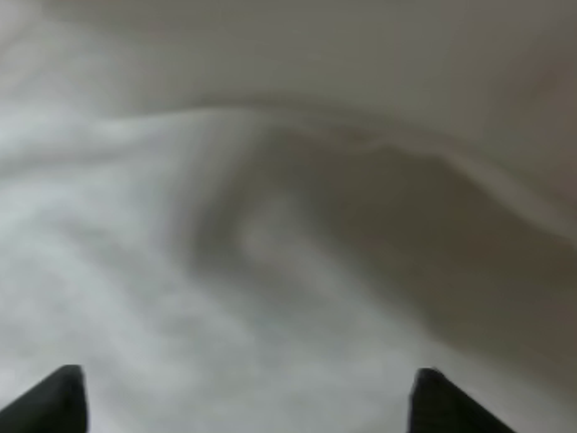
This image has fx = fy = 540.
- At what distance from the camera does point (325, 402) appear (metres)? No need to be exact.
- About 0.12 metres.
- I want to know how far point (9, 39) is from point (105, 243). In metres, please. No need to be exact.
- About 0.05 metres.
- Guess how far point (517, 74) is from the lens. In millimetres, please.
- About 107 millimetres.
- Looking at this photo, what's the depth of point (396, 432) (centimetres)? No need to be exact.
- About 12 centimetres.
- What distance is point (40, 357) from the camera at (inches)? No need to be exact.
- About 5 inches.
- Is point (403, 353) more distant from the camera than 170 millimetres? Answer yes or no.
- No.
